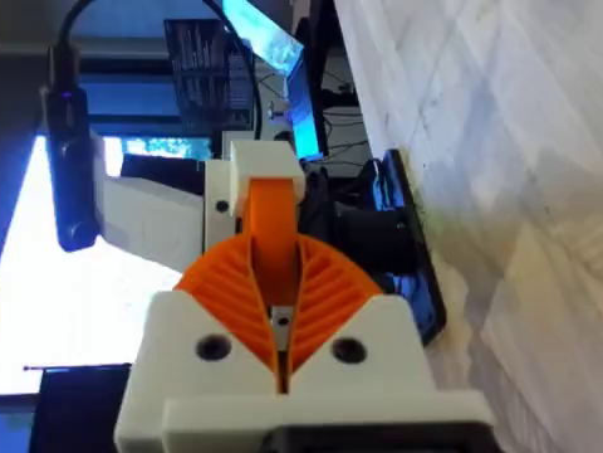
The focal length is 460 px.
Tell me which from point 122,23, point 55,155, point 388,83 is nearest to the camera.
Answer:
point 55,155

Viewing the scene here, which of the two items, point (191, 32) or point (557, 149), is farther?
point (191, 32)

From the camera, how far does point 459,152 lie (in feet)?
1.178

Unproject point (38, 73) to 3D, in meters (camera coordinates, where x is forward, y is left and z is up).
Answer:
(2.630, 1.577, 0.916)

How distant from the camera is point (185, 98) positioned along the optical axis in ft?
5.710

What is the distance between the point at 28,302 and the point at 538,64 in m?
2.251

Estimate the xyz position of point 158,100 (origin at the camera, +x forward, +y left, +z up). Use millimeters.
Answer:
(2511, 799, 708)

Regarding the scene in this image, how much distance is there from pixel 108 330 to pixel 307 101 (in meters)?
1.501

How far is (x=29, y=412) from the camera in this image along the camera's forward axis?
5.769ft

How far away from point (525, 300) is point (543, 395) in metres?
0.054

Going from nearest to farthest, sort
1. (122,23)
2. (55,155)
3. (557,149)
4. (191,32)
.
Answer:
(557,149)
(55,155)
(191,32)
(122,23)

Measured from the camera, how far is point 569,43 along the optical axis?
9.83 inches

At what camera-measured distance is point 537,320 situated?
0.907 ft

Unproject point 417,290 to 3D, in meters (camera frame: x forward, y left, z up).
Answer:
(0.414, -0.101, -0.056)

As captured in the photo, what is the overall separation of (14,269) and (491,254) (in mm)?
2285

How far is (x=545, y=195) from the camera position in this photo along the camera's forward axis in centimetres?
26.8

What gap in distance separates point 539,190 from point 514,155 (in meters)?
0.032

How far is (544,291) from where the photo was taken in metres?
0.270

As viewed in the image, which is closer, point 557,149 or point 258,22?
point 557,149

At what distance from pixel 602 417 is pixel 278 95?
58.82 inches

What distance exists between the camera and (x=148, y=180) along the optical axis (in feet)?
1.143

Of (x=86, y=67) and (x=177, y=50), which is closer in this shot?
(x=177, y=50)

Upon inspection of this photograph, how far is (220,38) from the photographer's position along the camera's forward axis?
151.8cm
